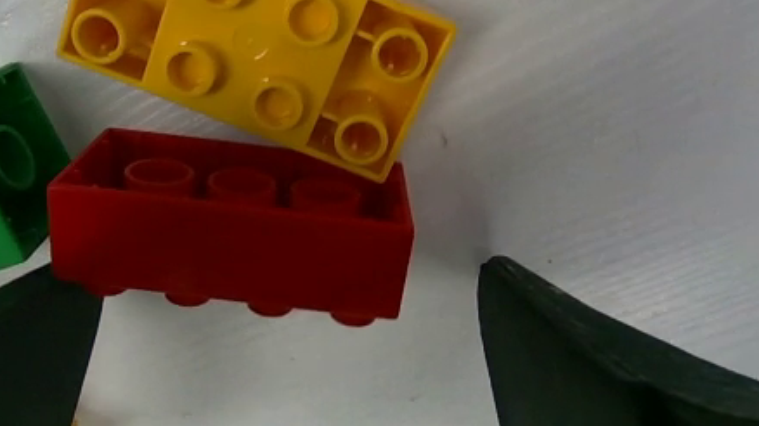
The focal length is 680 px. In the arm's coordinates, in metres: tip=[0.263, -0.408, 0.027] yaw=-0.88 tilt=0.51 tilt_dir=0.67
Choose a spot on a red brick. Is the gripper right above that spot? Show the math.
Red brick: pixel (233, 222)
Where the gripper would land: (284, 267)
Gap right in the picture: about -0.008 m
Gap up in the picture: about 0.023 m
Picture right, in the arm's axes = (cos(yaw), sin(yaw)) = (cos(-0.88), sin(-0.88)) = (0.637, -0.771)
Picture up, in the arm's axes = (-sin(yaw), cos(yaw)) = (0.771, 0.637)
Move = gap right * picture right + gap up * picture up = -0.008 * (0.637, -0.771) + 0.023 * (0.771, 0.637) = (0.013, 0.021) m
Goal = tip + move = (0.263, -0.408) + (0.013, 0.021) = (0.276, -0.387) m
Distance to move = sqrt(0.013^2 + 0.021^2) = 0.025 m
Lined up (within 0.02 m)? 0.025 >= 0.02, so no
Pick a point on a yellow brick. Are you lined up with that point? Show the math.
Yellow brick: pixel (257, 25)
Where the gripper would land: (284, 267)
Gap right in the picture: about -0.004 m
Gap up in the picture: about 0.055 m
Picture right, in the arm's axes = (cos(yaw), sin(yaw)) = (cos(-0.88), sin(-0.88)) = (0.637, -0.771)
Picture up, in the arm's axes = (-sin(yaw), cos(yaw)) = (0.771, 0.637)
Move = gap right * picture right + gap up * picture up = -0.004 * (0.637, -0.771) + 0.055 * (0.771, 0.637) = (0.040, 0.038) m
Goal = tip + move = (0.263, -0.408) + (0.040, 0.038) = (0.303, -0.370) m
Distance to move = sqrt(0.040^2 + 0.038^2) = 0.055 m
Lined up (within 0.02 m)? 0.055 >= 0.02, so no
